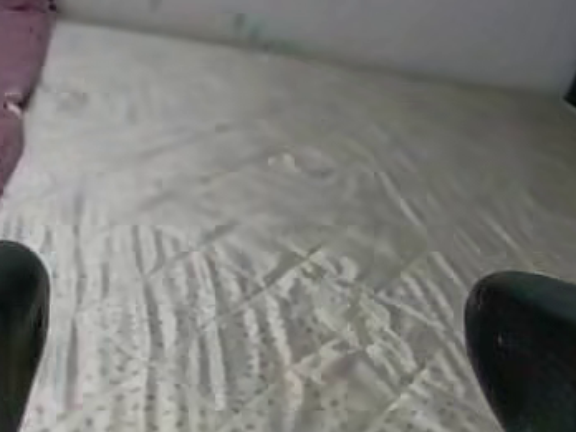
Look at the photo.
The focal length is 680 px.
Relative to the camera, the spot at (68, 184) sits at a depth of 0.805 m.
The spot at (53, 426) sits 0.502 m from the camera.
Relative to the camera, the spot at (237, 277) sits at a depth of 0.735 m.
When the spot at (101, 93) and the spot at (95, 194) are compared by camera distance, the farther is the spot at (101, 93).
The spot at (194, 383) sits 0.584 m from the camera.
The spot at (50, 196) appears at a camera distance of 0.774 m.
